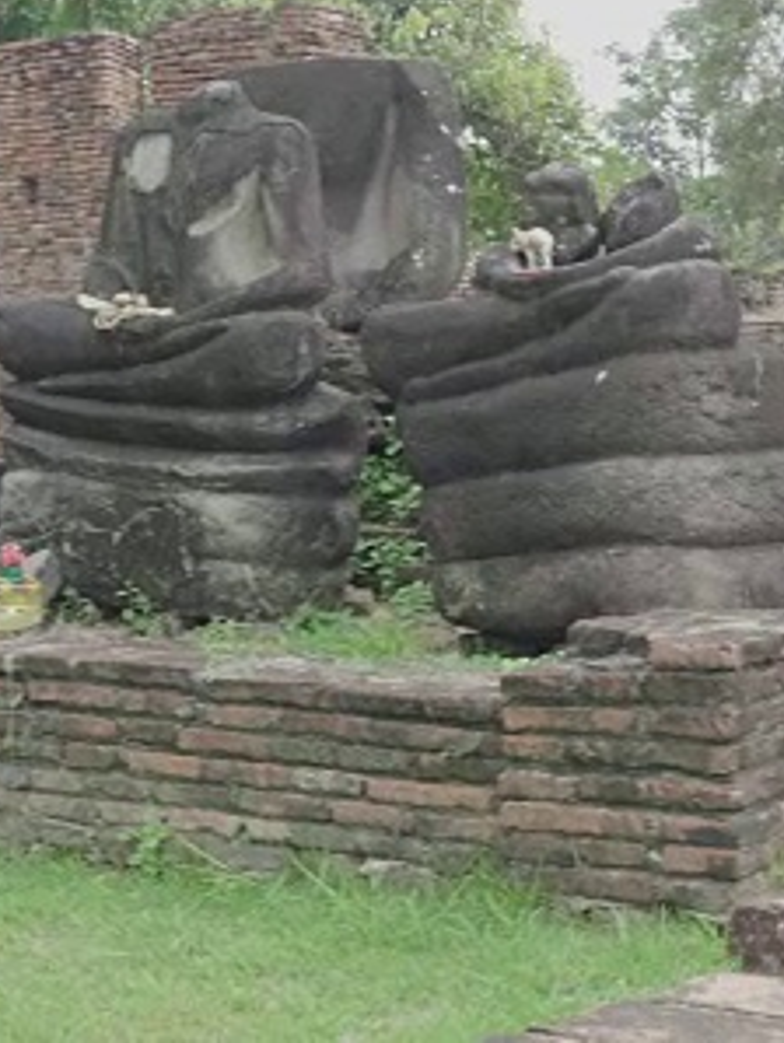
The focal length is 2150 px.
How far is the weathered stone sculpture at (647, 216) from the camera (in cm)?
565.2
